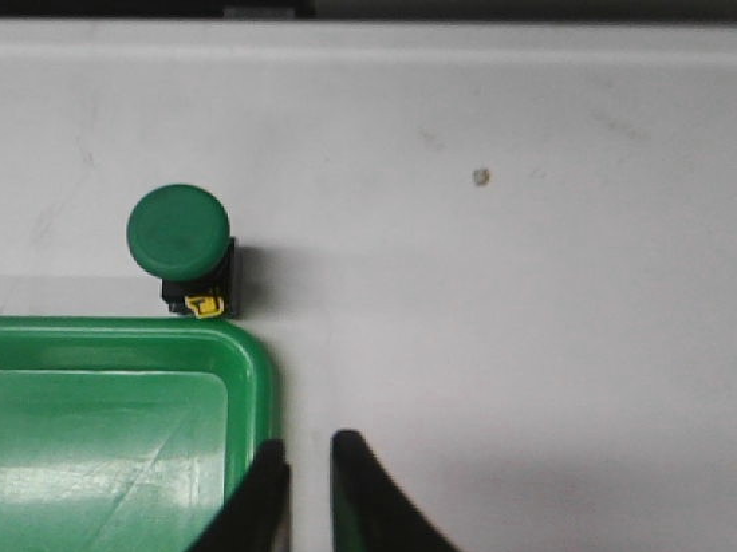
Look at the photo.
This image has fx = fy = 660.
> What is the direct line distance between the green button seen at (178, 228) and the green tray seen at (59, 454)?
12.7 centimetres
